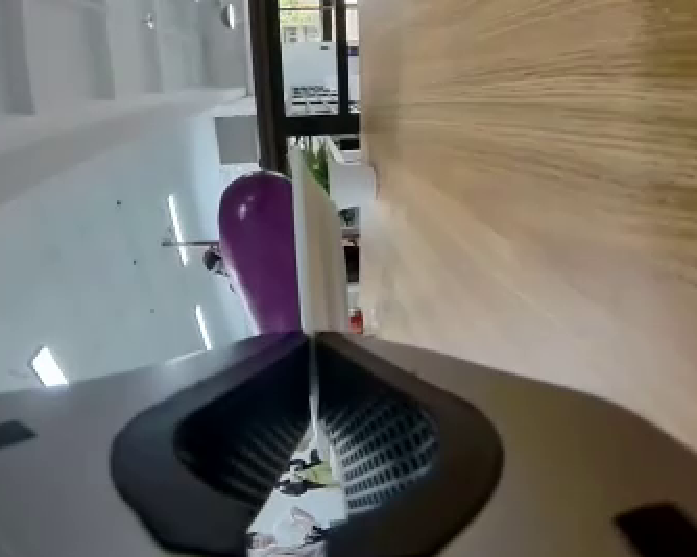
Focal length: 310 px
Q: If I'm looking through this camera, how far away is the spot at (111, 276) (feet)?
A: about 12.5 ft
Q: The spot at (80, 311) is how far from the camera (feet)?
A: about 10.3 ft
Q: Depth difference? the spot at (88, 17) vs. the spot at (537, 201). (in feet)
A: about 6.7 ft
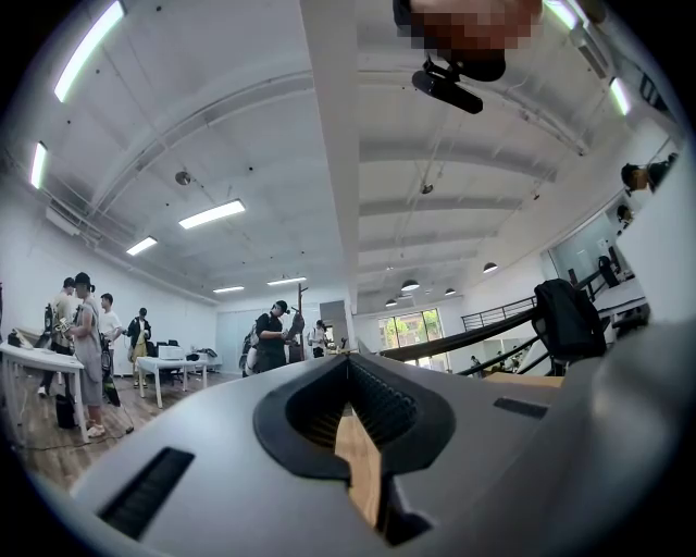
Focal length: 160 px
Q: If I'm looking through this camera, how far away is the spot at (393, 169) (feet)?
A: about 8.6 ft
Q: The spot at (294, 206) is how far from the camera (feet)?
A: about 10.2 ft
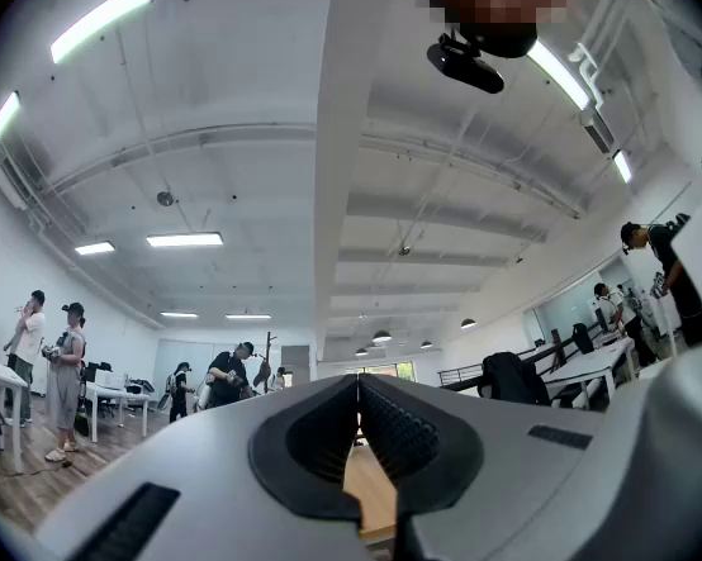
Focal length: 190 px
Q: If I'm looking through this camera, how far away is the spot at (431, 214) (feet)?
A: about 10.3 ft
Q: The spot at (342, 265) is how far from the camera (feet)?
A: about 14.6 ft
